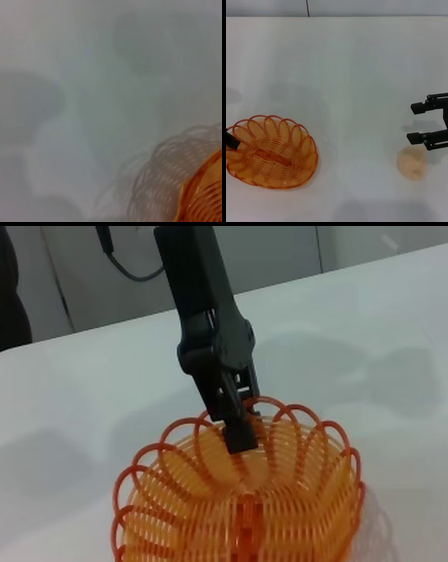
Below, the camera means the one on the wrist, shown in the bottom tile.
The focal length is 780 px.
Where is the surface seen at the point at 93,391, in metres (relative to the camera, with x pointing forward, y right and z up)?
(0.678, -0.112, 0.002)

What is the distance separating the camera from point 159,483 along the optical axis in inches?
18.56

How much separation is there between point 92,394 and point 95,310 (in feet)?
4.906

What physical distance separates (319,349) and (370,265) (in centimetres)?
18.7

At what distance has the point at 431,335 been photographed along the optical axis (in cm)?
67.4

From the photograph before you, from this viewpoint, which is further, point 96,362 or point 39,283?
point 39,283

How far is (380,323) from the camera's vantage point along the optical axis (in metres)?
0.707

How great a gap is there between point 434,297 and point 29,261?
59.01 inches

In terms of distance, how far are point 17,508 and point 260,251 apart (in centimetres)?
158.2

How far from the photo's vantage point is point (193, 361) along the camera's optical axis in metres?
0.435

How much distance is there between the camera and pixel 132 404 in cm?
65.1

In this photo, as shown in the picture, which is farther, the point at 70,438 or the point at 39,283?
the point at 39,283

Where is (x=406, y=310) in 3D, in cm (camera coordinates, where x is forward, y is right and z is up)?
(72.3, 17.0, 7.8)

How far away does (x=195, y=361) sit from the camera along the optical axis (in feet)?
1.427

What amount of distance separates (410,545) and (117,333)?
40.7 centimetres

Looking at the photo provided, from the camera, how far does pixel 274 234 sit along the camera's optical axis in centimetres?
202.8

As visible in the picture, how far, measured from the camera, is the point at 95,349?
752 millimetres

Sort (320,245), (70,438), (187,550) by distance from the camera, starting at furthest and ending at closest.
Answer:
1. (320,245)
2. (70,438)
3. (187,550)

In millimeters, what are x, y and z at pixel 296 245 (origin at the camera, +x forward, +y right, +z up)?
(2051, 191, 395)

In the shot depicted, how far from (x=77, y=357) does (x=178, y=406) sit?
0.500ft

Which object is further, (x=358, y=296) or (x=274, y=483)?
(x=358, y=296)

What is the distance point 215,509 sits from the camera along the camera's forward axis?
46.2 cm

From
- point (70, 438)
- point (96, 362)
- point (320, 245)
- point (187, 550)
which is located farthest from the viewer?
point (320, 245)
